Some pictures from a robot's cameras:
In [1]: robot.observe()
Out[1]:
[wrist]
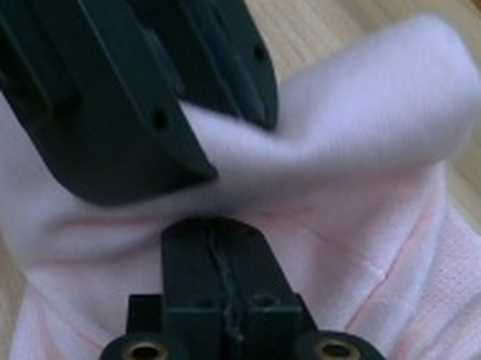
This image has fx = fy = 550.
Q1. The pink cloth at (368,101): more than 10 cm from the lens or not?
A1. No

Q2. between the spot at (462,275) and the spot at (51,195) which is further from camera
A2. The spot at (462,275)

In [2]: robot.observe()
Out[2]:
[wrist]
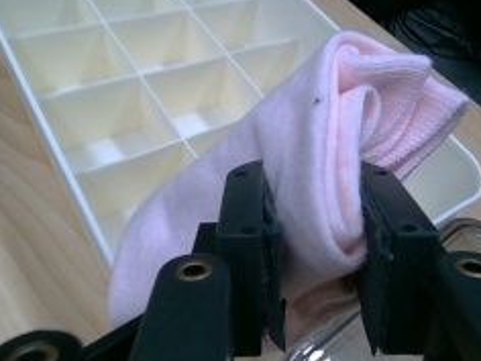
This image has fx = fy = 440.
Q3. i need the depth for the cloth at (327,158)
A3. 8.1 cm

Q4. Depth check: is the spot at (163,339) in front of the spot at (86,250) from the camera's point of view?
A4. Yes

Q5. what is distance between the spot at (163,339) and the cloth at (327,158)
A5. 4.3 cm

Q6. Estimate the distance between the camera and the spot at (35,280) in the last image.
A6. 24.1 cm

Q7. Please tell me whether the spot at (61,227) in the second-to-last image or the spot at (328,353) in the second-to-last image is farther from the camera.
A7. The spot at (61,227) in the second-to-last image

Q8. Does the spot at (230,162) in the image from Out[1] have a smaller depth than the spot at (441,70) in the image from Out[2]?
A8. Yes

